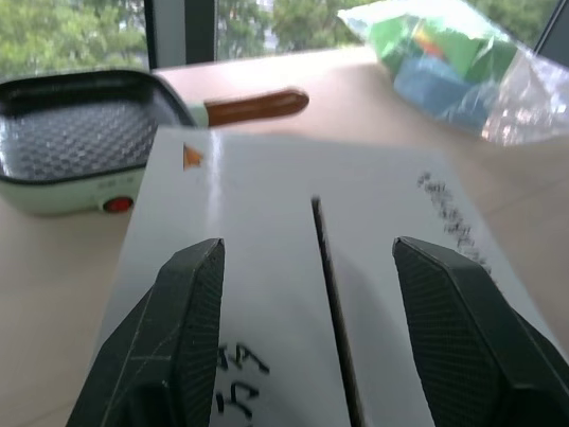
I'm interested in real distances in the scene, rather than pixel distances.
distance from the spot at pixel (x=172, y=161) to the spot at pixel (x=116, y=334): 10.2 cm
est. distance the spot at pixel (x=174, y=193) to the spot at pixel (x=206, y=397): 8.5 cm
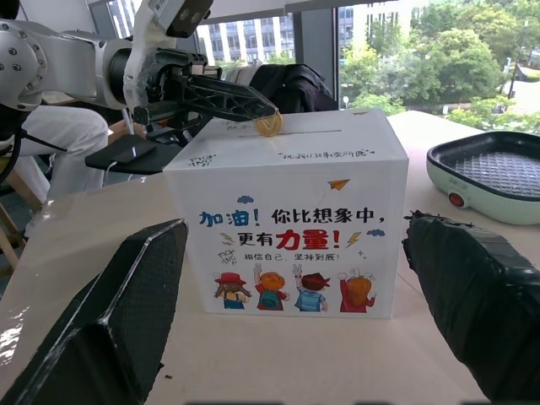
distance from the spot at pixel (x=440, y=179) to the spot at pixel (x=158, y=241): 41.9 cm
est. distance the spot at pixel (x=460, y=177) to the spot at pixel (x=240, y=153): 28.3 cm
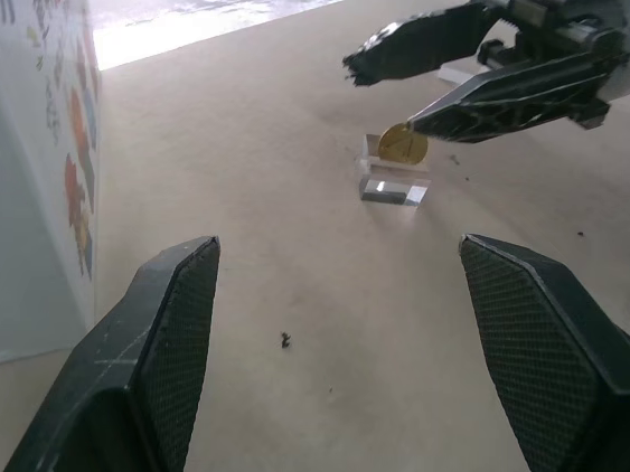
distance from the spot at pixel (x=41, y=208) to the spot at pixel (x=297, y=303): 9.6 cm
est. distance the spot at pixel (x=308, y=304) to the spot at pixel (x=586, y=345): 11.6 cm
